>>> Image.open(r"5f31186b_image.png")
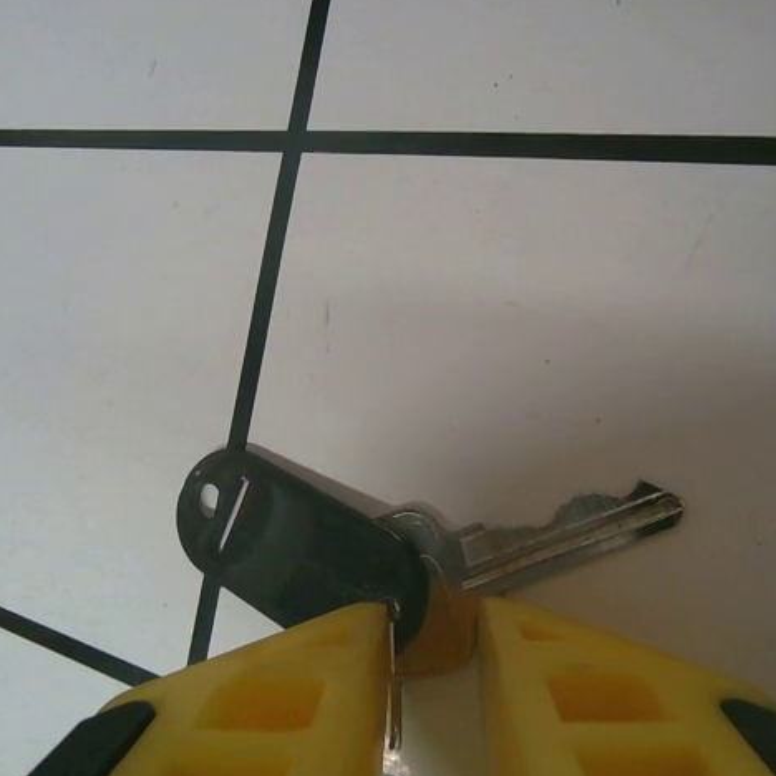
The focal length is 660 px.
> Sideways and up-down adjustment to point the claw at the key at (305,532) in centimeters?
Left: 2 cm, then up: 0 cm.
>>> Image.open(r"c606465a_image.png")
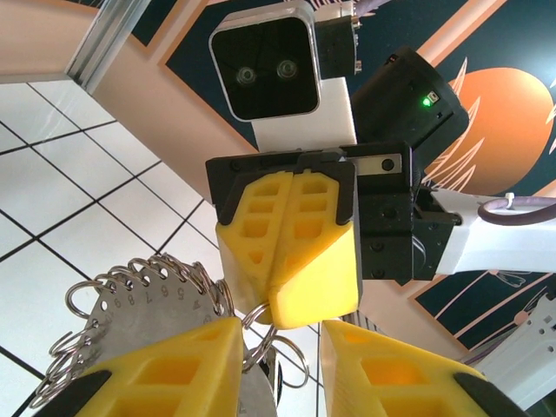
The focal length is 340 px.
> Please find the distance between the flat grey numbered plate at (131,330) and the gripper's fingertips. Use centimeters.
7 cm.
